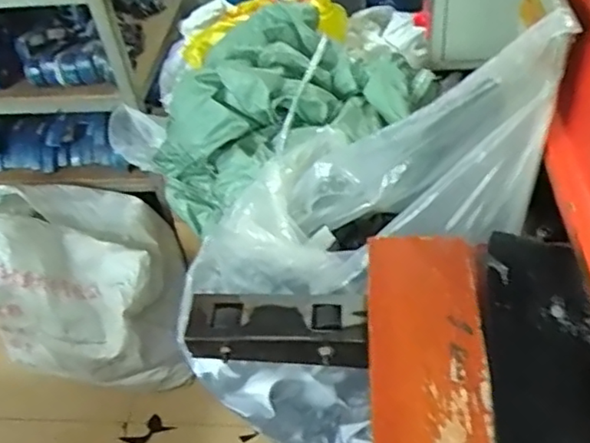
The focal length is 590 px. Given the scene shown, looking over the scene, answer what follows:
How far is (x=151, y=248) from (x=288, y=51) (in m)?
0.719

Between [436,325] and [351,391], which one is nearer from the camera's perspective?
[436,325]

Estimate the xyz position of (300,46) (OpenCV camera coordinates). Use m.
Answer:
(0.012, -0.381, 1.290)

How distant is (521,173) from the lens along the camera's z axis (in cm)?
66.6

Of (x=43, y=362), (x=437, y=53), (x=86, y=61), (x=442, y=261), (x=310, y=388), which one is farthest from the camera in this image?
(x=43, y=362)

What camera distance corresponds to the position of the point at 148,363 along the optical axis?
156.3cm

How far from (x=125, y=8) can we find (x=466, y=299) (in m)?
1.445

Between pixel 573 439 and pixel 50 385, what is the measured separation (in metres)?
1.449

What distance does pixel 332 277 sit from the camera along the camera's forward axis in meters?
0.774

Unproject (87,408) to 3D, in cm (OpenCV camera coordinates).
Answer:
(-55.9, 50.6, 162.5)

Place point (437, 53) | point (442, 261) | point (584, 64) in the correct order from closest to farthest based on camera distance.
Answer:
point (584, 64), point (442, 261), point (437, 53)

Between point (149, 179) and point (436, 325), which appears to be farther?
point (149, 179)

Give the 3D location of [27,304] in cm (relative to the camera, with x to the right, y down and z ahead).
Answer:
(-65.3, 20.2, 147.2)

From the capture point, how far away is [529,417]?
542mm

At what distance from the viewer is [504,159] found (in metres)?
0.654

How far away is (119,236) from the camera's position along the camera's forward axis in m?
1.640

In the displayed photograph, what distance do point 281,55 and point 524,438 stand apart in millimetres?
886

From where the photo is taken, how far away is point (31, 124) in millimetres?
1632

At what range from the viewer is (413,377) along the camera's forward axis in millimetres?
571

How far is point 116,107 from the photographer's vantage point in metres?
1.450

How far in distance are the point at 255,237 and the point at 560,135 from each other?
0.463 meters

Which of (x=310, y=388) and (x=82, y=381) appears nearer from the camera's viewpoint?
(x=310, y=388)

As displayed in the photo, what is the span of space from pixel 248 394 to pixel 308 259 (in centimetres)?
22.3
